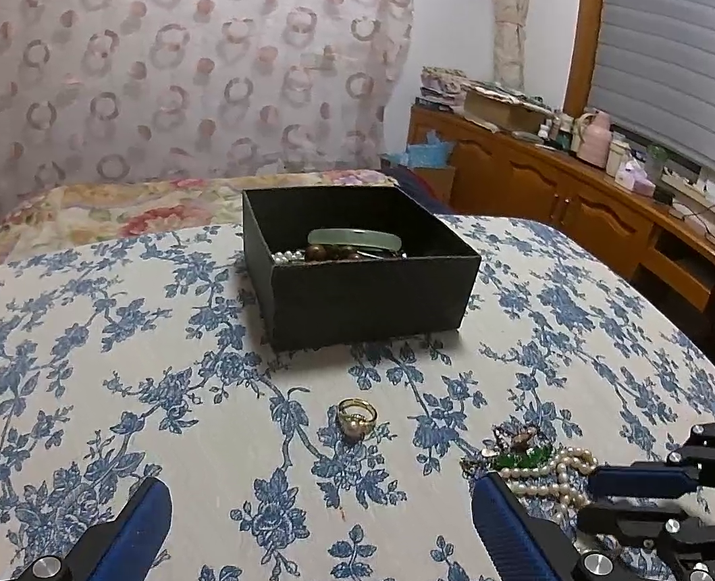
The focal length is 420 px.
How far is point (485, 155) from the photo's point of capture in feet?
5.86

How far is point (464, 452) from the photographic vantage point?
189mm

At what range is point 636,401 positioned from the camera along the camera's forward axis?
0.24 meters

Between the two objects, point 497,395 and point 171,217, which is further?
point 171,217

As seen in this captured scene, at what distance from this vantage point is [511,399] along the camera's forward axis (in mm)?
227

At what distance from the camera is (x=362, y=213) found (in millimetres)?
340

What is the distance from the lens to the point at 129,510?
0.08 metres

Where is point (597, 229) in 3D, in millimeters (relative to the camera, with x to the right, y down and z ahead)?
(858, -254, 1312)

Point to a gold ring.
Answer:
[358, 415]

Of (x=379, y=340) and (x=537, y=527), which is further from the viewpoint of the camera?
(x=379, y=340)

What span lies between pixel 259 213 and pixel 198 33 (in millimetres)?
1866

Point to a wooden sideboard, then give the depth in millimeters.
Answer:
[580, 192], 1359 millimeters

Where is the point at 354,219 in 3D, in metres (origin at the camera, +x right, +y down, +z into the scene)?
(-0.002, -0.058, 0.340)

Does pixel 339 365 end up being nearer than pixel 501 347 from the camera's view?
Yes

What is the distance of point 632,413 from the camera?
0.758ft

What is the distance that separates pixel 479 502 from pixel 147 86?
2.10m

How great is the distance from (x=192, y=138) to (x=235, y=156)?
24.4 cm

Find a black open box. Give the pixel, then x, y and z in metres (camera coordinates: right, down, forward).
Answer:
(364, 286), at (0.004, -0.002, 0.228)

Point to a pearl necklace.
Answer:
(560,479)

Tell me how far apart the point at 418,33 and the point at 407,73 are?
265 millimetres

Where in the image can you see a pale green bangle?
(354,239)

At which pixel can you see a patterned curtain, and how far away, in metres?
(175,57), 1.608 metres

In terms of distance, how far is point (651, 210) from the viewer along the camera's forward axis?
43.49 inches
